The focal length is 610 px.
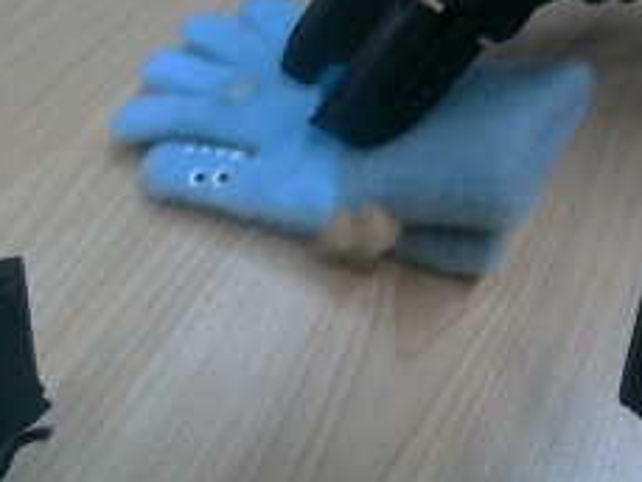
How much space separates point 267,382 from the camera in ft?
0.458

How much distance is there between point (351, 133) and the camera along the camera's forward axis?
0.515 feet

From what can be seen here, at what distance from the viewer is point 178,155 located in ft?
0.575

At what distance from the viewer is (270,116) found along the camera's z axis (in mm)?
176

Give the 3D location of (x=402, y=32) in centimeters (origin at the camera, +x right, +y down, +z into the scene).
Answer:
(1.8, -4.8, 14.5)

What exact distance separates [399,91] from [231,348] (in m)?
0.075

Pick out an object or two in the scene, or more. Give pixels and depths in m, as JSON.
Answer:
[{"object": "gloves", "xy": [461, 166], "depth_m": 0.142}]

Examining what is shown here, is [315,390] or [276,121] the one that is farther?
[276,121]

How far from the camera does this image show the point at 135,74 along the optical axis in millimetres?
223

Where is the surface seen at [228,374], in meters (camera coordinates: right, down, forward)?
(-0.022, 0.031, 0.141)

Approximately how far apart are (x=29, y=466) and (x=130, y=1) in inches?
7.96

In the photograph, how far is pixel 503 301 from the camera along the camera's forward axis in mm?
154

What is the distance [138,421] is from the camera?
13.3 centimetres

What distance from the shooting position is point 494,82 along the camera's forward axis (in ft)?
0.514

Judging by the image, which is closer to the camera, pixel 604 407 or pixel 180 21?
pixel 604 407

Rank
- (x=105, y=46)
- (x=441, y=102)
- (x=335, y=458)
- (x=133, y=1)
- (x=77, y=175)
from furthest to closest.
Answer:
1. (x=133, y=1)
2. (x=105, y=46)
3. (x=77, y=175)
4. (x=441, y=102)
5. (x=335, y=458)

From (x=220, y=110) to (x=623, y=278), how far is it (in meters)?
0.117

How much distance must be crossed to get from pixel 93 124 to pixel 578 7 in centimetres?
18.6
